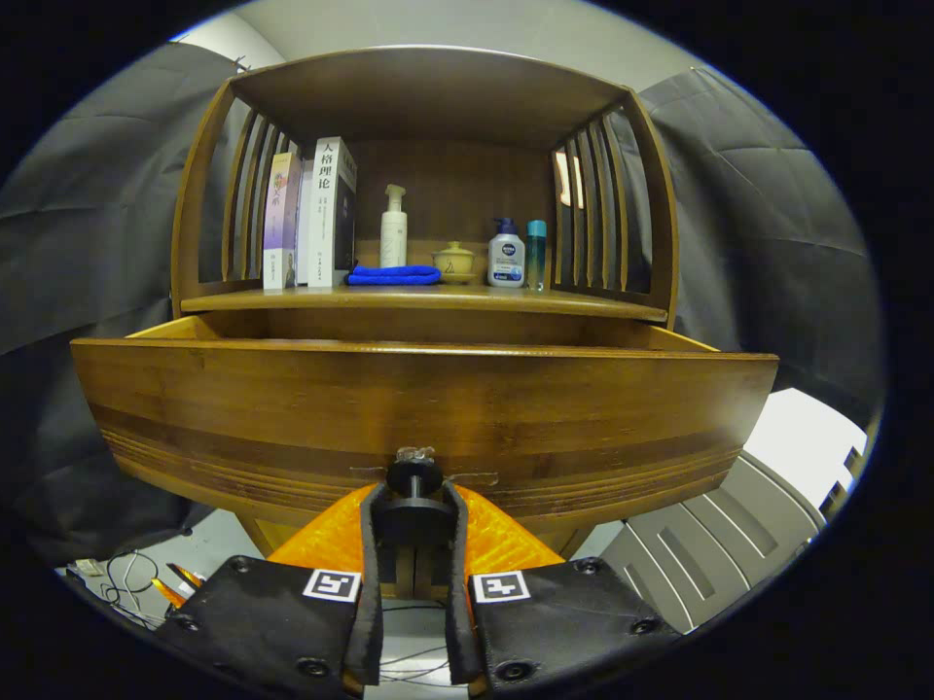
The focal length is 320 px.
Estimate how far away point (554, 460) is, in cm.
14.6
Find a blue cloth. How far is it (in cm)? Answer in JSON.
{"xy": [409, 273], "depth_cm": 45.3}
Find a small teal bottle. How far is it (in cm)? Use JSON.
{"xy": [534, 263], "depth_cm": 51.2}
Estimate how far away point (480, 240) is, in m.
0.582
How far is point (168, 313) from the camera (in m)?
0.645
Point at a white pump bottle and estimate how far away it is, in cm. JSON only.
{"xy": [396, 217], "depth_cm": 47.1}
